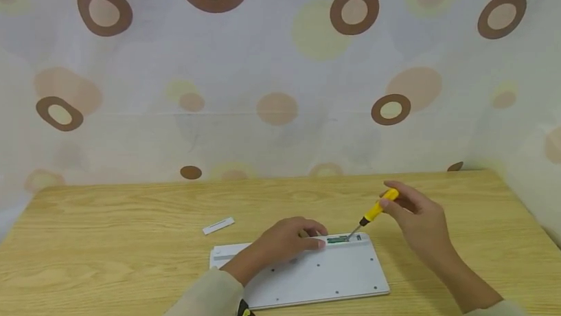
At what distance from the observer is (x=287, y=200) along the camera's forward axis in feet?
2.266

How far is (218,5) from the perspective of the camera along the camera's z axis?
497mm

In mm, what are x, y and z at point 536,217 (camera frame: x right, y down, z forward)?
(486, 126, 620)

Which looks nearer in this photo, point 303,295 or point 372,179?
point 303,295

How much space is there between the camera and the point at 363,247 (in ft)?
1.884

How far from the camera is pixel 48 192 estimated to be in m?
0.724

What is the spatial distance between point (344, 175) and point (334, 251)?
0.726ft

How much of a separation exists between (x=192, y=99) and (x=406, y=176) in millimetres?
486

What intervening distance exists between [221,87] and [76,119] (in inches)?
10.32

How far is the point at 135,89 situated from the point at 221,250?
0.331 meters

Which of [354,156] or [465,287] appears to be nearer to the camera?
[465,287]

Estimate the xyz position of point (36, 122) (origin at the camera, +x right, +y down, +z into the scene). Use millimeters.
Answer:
(-423, -68, 614)

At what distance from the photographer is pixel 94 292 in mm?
544

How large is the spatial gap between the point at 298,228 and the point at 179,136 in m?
0.300

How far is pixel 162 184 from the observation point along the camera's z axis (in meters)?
0.723

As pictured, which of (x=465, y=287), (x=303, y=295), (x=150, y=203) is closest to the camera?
(x=465, y=287)

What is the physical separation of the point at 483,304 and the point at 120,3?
648mm

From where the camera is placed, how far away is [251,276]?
482mm

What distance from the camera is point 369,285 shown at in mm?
521

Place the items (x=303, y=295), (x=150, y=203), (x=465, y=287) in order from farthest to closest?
1. (x=150, y=203)
2. (x=303, y=295)
3. (x=465, y=287)

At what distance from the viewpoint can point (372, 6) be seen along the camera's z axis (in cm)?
50.8

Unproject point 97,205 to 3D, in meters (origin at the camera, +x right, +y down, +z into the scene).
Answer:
(-0.362, 0.106, 0.690)
